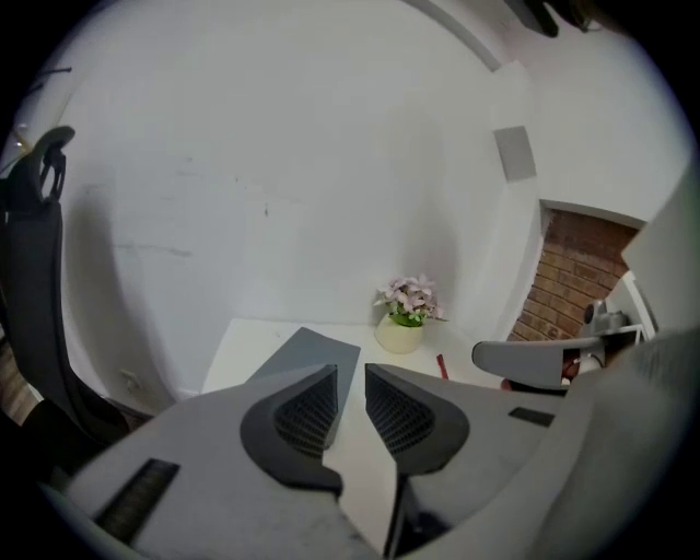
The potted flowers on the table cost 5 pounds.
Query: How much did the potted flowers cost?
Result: The potted flowers cost 5 pounds.
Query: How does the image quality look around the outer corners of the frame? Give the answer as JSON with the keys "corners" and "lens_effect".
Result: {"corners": "black", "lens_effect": "fisheye distortion"}
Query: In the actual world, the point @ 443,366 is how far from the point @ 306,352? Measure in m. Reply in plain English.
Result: approx 0.351 m
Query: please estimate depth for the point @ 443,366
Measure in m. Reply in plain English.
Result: It's about 0.377 m away.
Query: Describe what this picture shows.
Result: A wide-angle view past a gripper's dark jaws shows a white table against a white wall, with a potted bunch of pink flowers and a flat grey item on it, a black chair to the left and a window to the right.
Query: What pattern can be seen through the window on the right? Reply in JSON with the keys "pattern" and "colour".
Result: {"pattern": "brickwork", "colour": "reddish brown"}
